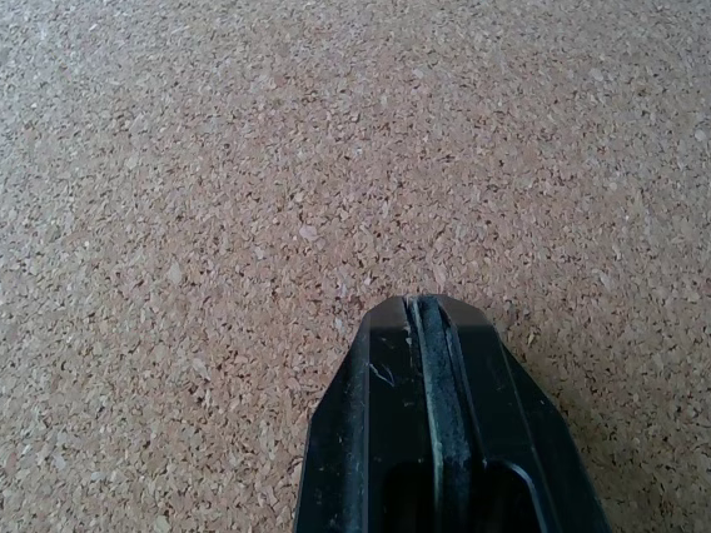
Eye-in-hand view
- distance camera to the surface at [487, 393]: 66 millimetres
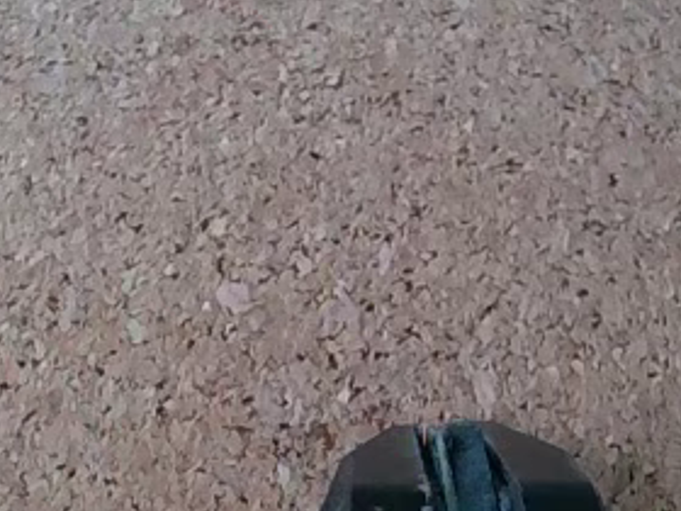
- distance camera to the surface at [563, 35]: 138 millimetres
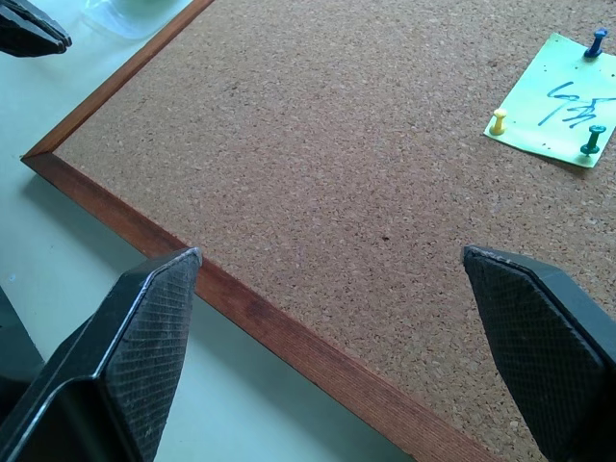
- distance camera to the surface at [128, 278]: 75 millimetres
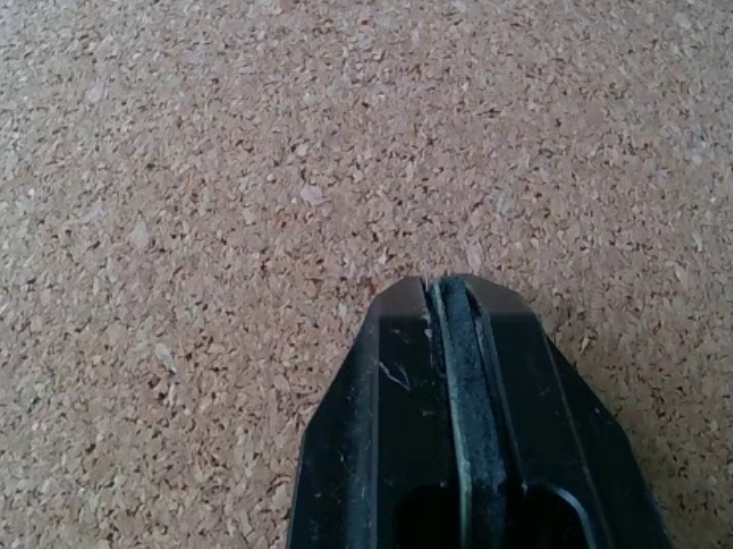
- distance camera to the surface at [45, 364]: 109 millimetres
